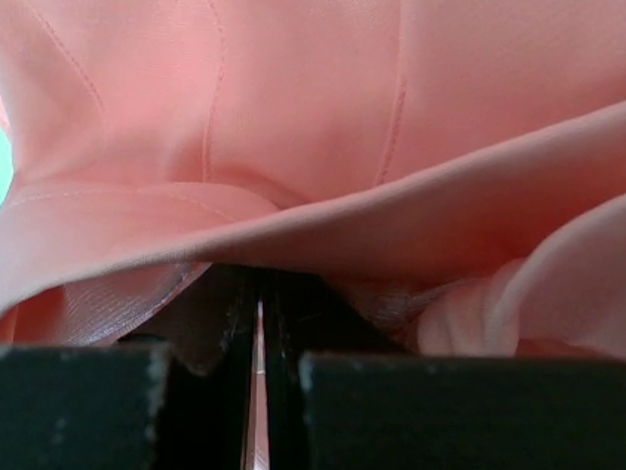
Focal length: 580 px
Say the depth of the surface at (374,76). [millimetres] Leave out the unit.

123

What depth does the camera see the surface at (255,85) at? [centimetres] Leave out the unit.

13.9

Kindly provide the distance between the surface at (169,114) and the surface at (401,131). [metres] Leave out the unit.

0.066

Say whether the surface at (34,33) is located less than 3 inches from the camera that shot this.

Nope.

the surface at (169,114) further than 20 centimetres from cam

Nope.

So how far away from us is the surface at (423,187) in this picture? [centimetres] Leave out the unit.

11.0

